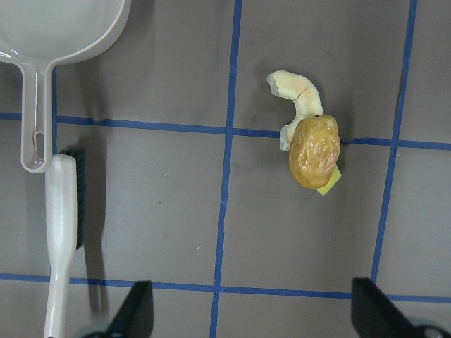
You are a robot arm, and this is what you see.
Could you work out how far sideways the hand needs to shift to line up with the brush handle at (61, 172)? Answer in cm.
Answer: Left 21.7 centimeters.
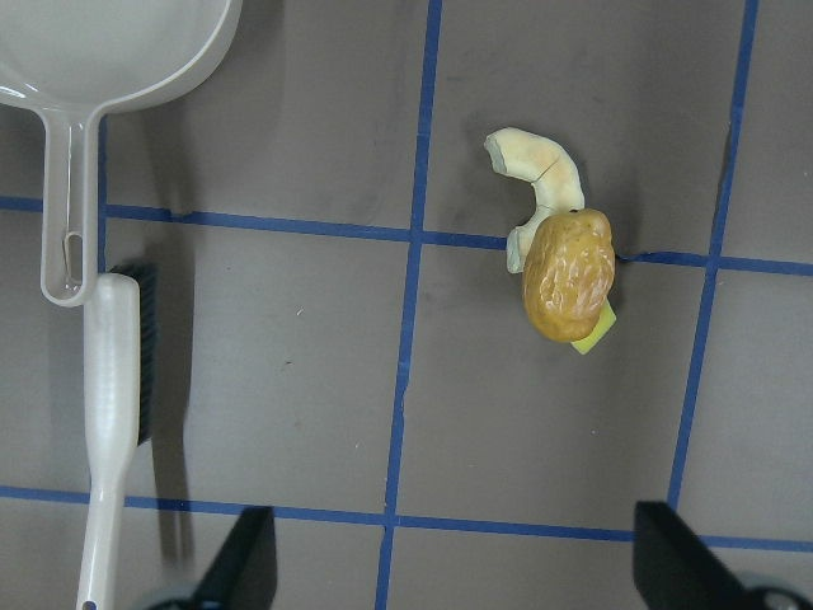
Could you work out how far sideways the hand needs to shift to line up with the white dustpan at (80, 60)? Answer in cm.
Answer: Left 25.5 centimeters.
